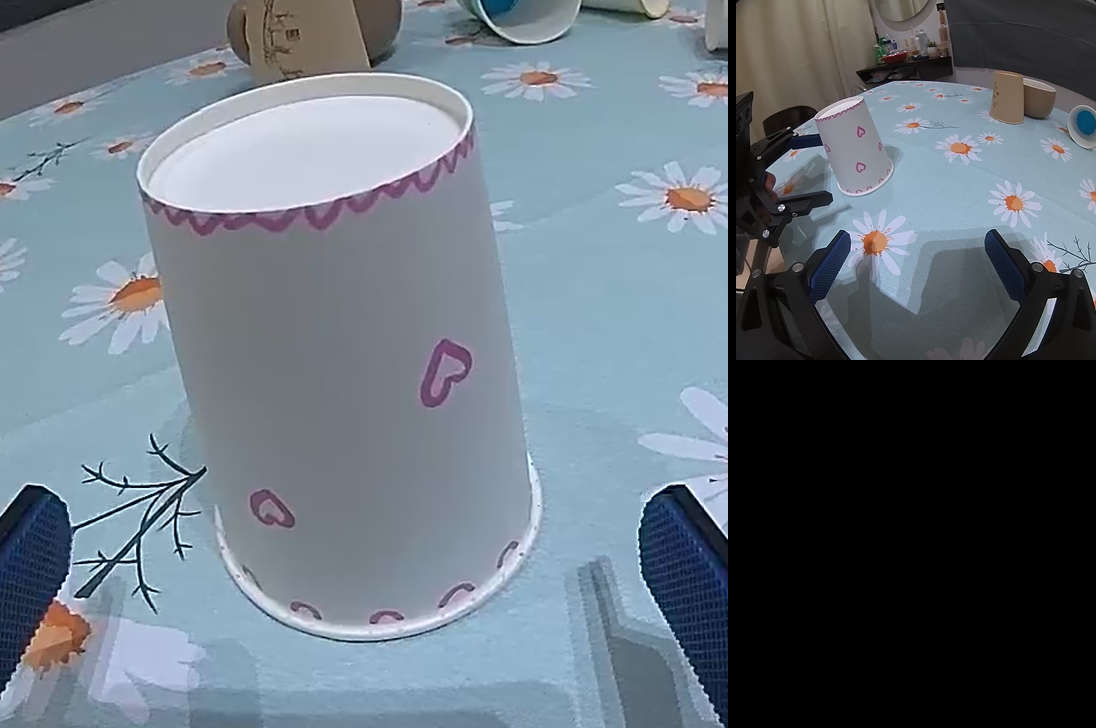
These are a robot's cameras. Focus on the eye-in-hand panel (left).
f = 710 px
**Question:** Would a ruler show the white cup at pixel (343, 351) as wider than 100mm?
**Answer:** no

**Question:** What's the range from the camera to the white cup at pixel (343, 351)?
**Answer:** 99mm

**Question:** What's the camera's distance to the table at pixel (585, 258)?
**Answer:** 224mm

